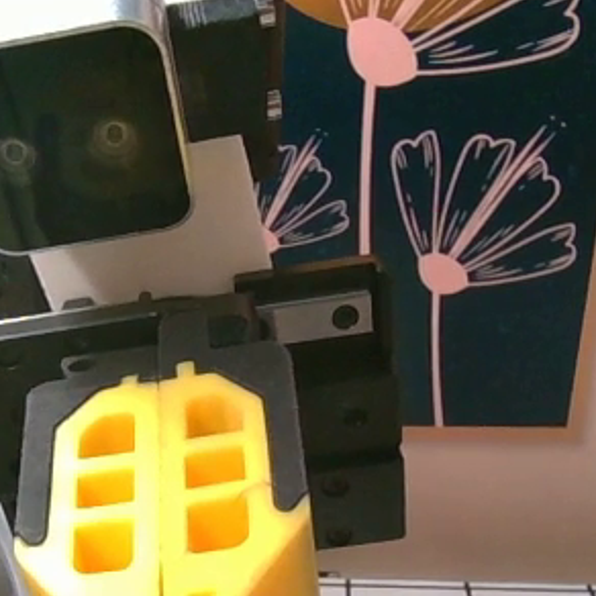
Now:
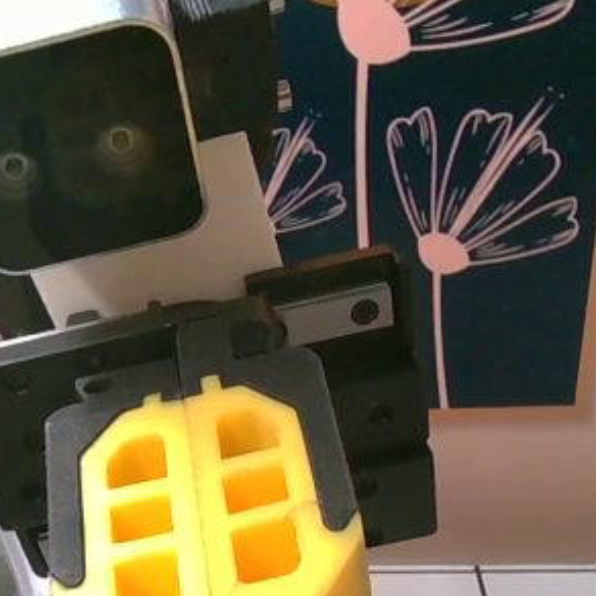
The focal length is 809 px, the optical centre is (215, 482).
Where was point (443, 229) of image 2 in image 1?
[444, 250]
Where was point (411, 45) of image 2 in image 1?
[417, 70]
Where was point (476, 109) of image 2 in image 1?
[480, 134]
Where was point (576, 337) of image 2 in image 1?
[570, 361]
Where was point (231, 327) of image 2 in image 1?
moved
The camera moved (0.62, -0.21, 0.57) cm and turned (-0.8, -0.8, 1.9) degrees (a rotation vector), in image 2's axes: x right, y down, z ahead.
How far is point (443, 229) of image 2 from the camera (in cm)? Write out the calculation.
Match in image 1: (444, 250)
Lens distortion: small
With the camera's turn undone = (444, 250) rotated by (0.8, 0.8, -1.9) degrees = (449, 229)
Shift in x = 449 - 443 = 6 px, too small to triangulate
Depth by eye ~ 62.8 cm
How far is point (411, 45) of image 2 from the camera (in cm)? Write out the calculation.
Match in image 1: (417, 70)
Lens distortion: small
With the camera's turn undone = (417, 70) rotated by (0.8, 0.8, -1.9) degrees = (416, 47)
Shift in x = 416 - 411 = 5 px, too small to triangulate
Depth by eye ~ 57.0 cm
